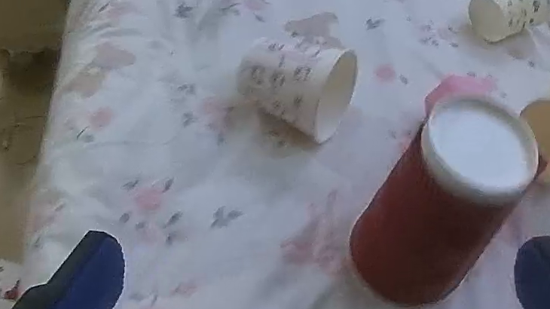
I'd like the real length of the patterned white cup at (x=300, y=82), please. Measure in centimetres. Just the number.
8.9
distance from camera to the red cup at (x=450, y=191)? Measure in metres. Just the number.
0.203
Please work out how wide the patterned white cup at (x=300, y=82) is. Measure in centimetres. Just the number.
5.9
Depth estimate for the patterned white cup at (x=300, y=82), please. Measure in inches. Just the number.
12.6
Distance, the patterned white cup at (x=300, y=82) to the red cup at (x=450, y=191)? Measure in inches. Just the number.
5.8
